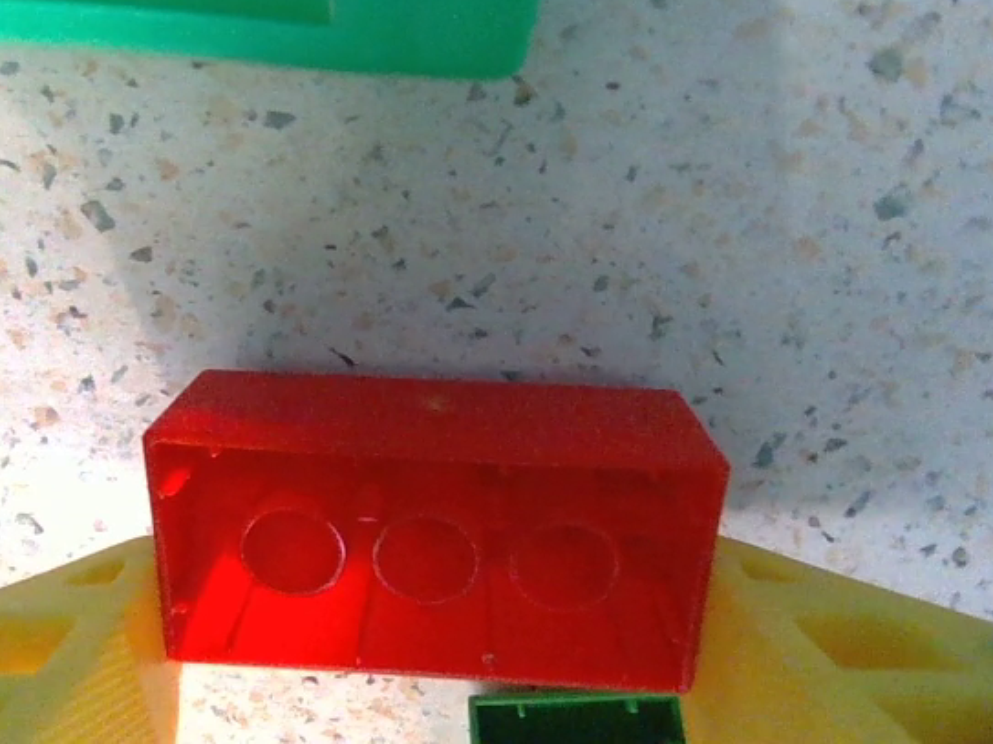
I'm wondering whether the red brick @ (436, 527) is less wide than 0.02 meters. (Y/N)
N
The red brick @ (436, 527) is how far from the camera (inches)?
3.2 inches
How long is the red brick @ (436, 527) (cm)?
6.2 centimeters
